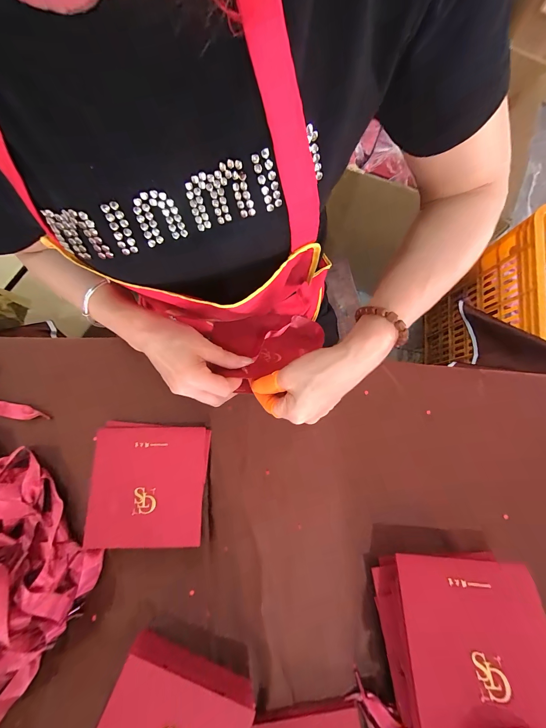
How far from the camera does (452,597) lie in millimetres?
281

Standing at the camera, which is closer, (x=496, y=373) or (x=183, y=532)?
(x=183, y=532)

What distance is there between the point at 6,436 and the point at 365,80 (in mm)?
538

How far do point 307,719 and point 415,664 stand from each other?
0.163 metres

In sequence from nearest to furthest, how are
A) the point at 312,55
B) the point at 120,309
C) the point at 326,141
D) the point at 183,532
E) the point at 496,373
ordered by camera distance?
the point at 312,55 → the point at 326,141 → the point at 120,309 → the point at 183,532 → the point at 496,373

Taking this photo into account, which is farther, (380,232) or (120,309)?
(380,232)

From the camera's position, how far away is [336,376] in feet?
0.758

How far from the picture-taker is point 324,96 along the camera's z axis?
0.514ft

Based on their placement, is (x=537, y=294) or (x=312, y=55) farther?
(x=537, y=294)

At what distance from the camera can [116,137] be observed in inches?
6.25

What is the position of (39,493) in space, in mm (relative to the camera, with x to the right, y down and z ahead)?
(-297, 164, 347)

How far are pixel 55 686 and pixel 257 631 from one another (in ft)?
0.793

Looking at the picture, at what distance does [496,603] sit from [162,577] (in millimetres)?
372

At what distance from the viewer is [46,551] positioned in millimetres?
334

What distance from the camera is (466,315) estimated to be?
63.0 cm

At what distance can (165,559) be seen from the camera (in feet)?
1.140

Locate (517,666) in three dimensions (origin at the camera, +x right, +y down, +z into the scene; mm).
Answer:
(225, 279, 251)

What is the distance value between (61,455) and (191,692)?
309mm

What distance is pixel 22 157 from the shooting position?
156mm

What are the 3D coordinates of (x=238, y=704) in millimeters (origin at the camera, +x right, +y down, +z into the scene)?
(-35, 343, 275)

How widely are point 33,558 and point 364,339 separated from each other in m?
0.469

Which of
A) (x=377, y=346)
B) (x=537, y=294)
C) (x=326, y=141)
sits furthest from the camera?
(x=537, y=294)

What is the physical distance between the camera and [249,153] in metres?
0.164
